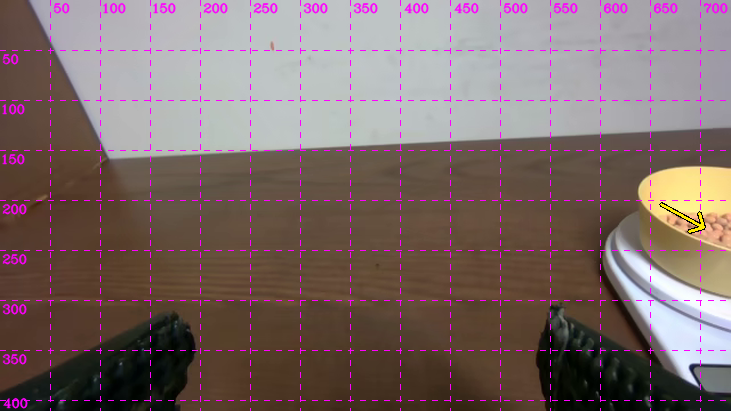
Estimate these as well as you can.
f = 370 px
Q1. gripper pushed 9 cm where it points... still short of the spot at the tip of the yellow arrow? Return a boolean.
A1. True

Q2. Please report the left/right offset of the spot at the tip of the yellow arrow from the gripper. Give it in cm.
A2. Right: 26.4 cm.

